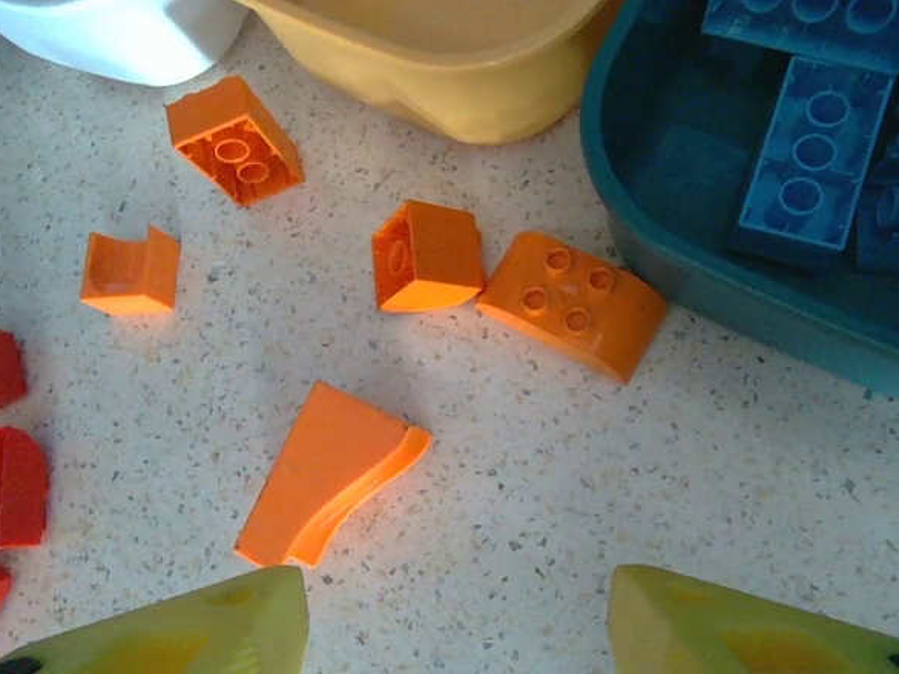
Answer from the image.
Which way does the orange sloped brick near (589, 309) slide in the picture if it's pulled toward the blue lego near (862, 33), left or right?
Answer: right
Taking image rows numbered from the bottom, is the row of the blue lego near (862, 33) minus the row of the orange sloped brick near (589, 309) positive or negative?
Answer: positive
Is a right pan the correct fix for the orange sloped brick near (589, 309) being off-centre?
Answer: yes
